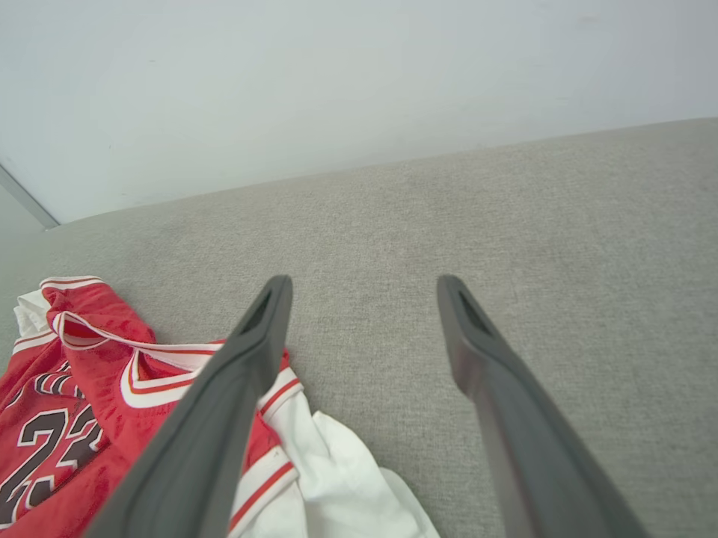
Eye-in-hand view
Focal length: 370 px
<question>Which one is more in the foreground, the point at x=394, y=420 or the point at x=588, y=91? Format: JSON</question>
<answer>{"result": "point at x=394, y=420"}</answer>
<question>So how far away from us is the point at x=616, y=285 in this picture? Use centimeters. Round it. Format: JSON</question>
<answer>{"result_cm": 23}</answer>
<question>What is the Euclidean distance between the point at x=588, y=91 and the point at x=394, y=420? Use centimeters. Round it. Format: JSON</question>
<answer>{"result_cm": 56}</answer>
<question>Estimate, in the real 3D scene, the distance from the point at x=7, y=441 to the point at x=321, y=127. Use centimeters. Round it. Format: JSON</question>
<answer>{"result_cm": 56}</answer>
<question>How far away from the viewer does the point at x=284, y=505 sit? Use centimeters. Round it. Format: JSON</question>
<answer>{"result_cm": 17}</answer>
<question>Given the point at x=321, y=127 and the point at x=7, y=441, return the one farther from the camera. Format: JSON</question>
<answer>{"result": "point at x=321, y=127"}</answer>
<question>Measure how far the point at x=616, y=285 and the point at x=284, y=505 are from each other. Use centimeters. Round it. Format: JSON</question>
<answer>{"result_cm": 24}</answer>
<question>I'd like the distance from the camera to the point at x=459, y=196. Use centimeters. Round it. Format: JSON</question>
<answer>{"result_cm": 35}</answer>
